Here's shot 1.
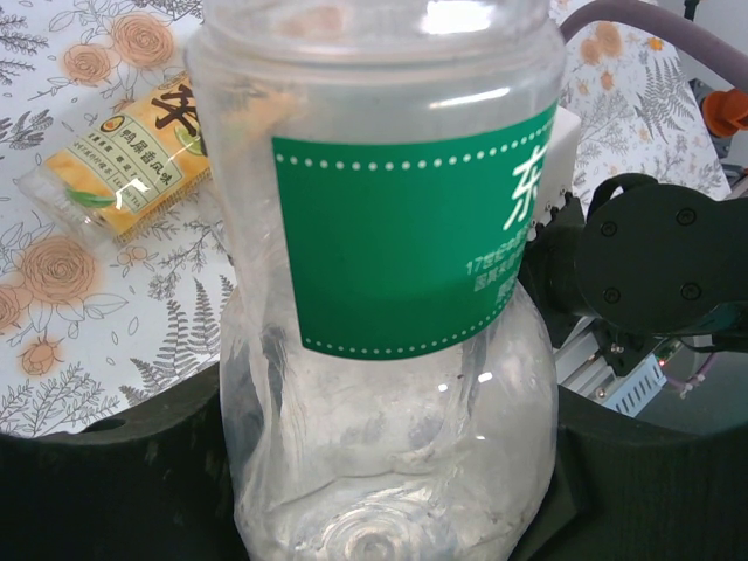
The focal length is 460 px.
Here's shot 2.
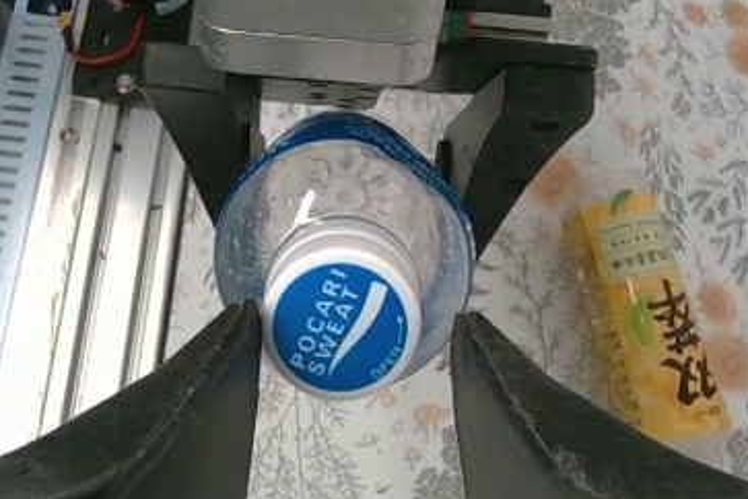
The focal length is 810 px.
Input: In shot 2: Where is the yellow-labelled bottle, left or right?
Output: right
